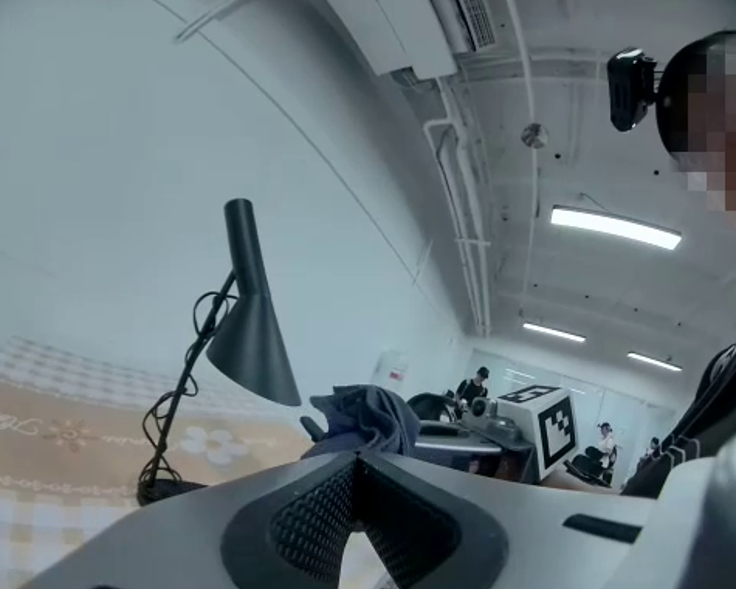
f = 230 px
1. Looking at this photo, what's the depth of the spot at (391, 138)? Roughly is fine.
6 ft
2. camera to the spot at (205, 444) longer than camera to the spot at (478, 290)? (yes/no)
no
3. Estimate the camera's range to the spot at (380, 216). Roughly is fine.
6 ft
